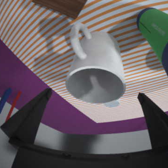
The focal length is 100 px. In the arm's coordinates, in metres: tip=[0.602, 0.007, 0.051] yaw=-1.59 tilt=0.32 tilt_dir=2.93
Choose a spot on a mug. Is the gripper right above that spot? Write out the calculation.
Mug: pixel (97, 57)
Where the gripper would land: (100, 46)
Error right in the image ~ -0.002 m
Error up in the image ~ 0.030 m, ignoring height (the point only appears below the landing spot because of the viewpoint)
Image right, in the arm's axes = (cos(yaw), sin(yaw)) = (cos(-1.59), sin(-1.59)) = (-0.019, -1.000)
Image up, in the arm's axes = (-sin(yaw), cos(yaw)) = (1.000, -0.019)
Move = error right * image right + error up * image up = -0.002 * (-0.019, -1.000) + 0.030 * (1.000, -0.019) = (0.030, 0.001) m
New position = tip + move = (0.602, 0.007) + (0.030, 0.001) = (0.632, 0.008) m
Distance to move = sqrt(0.030**2 + 0.001**2) = 0.030 m
Lined up (within 0.02 m)? 0.030 >= 0.02, so no
